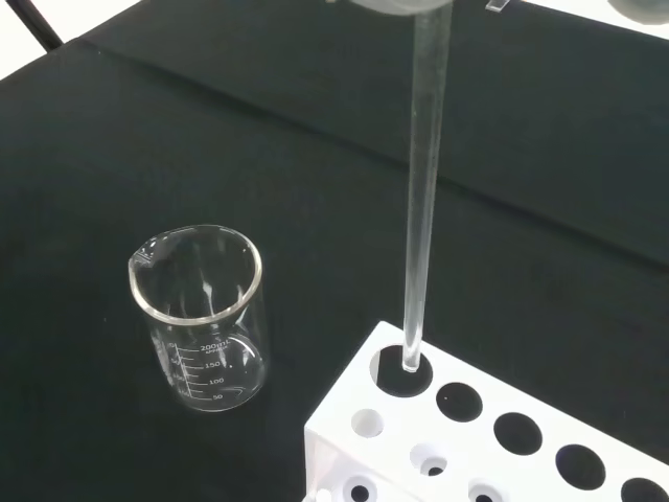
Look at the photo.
1. Depth to the surface at [259, 186], please. In cm, please. A rough figure will do. Leave out the unit.
53
2. Which is further into the scene, the surface at [104, 129] or the surface at [230, 236]?
surface at [104, 129]
3. 62 cm — is the surface at [648, 441] closer than that to the camera?
Yes.
4. Work out how far the surface at [51, 94] is from the camera's viewpoint. In cm, please. A rough figure will do. Leave out the unit.
62
